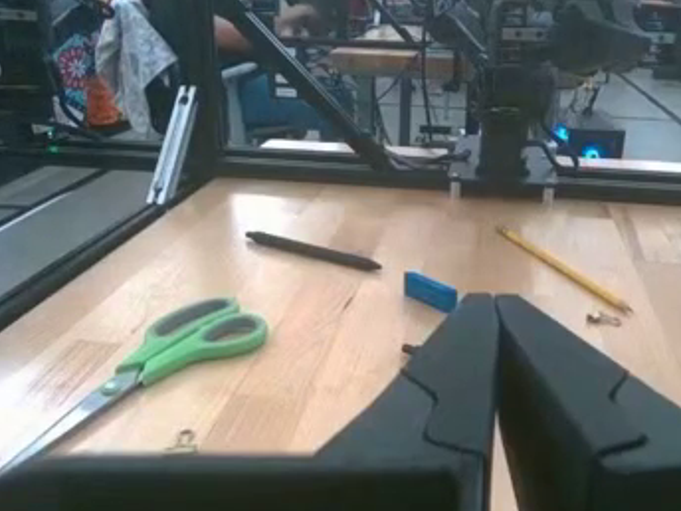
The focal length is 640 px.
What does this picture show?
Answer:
It shows a robot gripper over a wooden table with a few office supplies on it, in what looks like a workshop or lab.
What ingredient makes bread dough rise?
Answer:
Yeast
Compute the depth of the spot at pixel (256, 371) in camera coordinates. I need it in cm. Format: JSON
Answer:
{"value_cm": 42.7}
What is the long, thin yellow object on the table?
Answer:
It is a pencil.
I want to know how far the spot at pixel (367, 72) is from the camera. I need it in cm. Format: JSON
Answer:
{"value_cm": 197.4}
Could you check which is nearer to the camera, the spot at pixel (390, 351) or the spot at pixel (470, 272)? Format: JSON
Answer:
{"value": "spot at pixel (390, 351)"}
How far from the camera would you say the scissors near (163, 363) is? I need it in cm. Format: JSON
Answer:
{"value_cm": 42.1}
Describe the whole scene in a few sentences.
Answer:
Several stationery items are spread out on a light wooden tabletop, with dark gripper jaws reaching in from the bottom of the view. The table has a black metal frame around its edges. Behind it is a cluttered workspace with robotic equipment, cables and part of a person.
